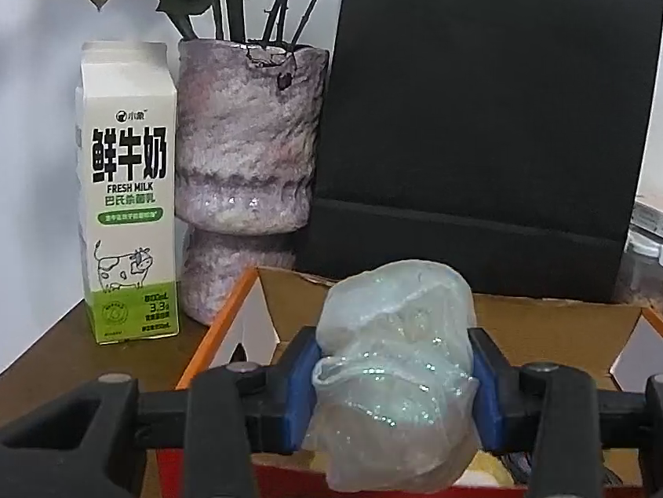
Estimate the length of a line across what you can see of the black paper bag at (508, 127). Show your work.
Real span ~ 24.9 cm
Endpoints: (323, 96), (643, 150)
Span in the image = sqrt((643 - 323)**2 + (150 - 96)**2) = 325 px
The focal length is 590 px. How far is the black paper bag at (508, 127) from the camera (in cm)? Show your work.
Depth = focal length * real span / span in the image = 590 * 24.9 / 325 = 45.2 cm
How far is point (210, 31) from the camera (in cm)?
45.6
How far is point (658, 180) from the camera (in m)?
0.557
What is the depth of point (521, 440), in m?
0.098
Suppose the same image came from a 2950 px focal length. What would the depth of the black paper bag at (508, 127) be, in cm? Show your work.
Depth = focal length * real span / span in the image = 2950 * 24.9 / 325 = 226.0 cm
